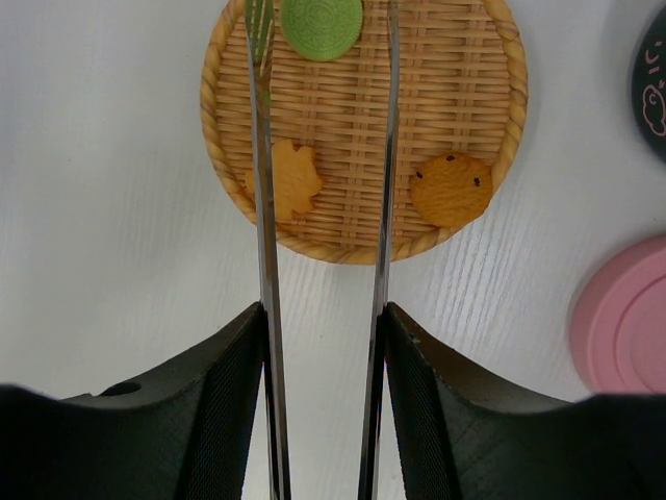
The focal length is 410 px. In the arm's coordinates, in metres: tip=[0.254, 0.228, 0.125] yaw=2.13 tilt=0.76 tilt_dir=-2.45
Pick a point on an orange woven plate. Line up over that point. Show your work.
Orange woven plate: pixel (354, 250)
Going straight down, the gripper lands at: (343, 269)
Gap right in the picture ≈ 0.006 m
Gap up in the picture ≈ 0.011 m
Picture right, in the arm's axes = (cos(yaw), sin(yaw)) = (cos(2.13), sin(2.13)) = (-0.531, 0.848)
Picture up, in the arm's axes = (-sin(yaw), cos(yaw)) = (-0.848, -0.531)
Move = gap right · picture right + gap up · picture up = 0.006 · (-0.531, 0.848) + 0.011 · (-0.848, -0.531) = (-0.013, -0.001) m
New position = tip + move = (0.254, 0.228) + (-0.013, -0.001) = (0.241, 0.227) m
Distance to move = √((-0.013)² + (-0.001)²) = 0.013 m
Lined up before the move (within 0.02 m)? 0.013 < 0.02, so yes
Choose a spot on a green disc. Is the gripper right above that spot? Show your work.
Green disc: pixel (323, 23)
Going straight down, the gripper lands at: (343, 269)
Gap right in the picture ≈ -0.013 m
Gap up in the picture ≈ 0.134 m
Picture right, in the arm's axes = (cos(yaw), sin(yaw)) = (cos(2.13), sin(2.13)) = (-0.531, 0.848)
Picture up, in the arm's axes = (-sin(yaw), cos(yaw)) = (-0.848, -0.531)
Move = gap right · picture right + gap up · picture up = -0.013 · (-0.531, 0.848) + 0.134 · (-0.848, -0.531) = (-0.107, -0.082) m
New position = tip + move = (0.254, 0.228) + (-0.107, -0.082) = (0.147, 0.146) m
Distance to move = √((-0.107)² + (-0.082)²) = 0.135 m
Lined up (within 0.02 m)? 0.135 ≥ 0.02, so no
